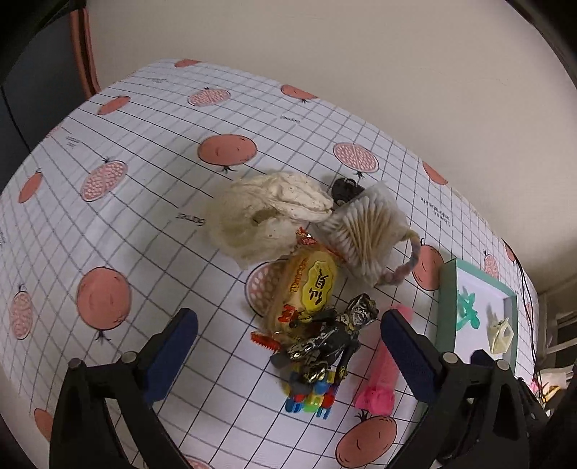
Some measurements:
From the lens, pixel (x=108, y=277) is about 15.8 cm away.
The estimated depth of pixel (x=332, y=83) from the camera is 32.3 cm.
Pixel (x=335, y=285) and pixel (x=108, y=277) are 22.2 cm apart.
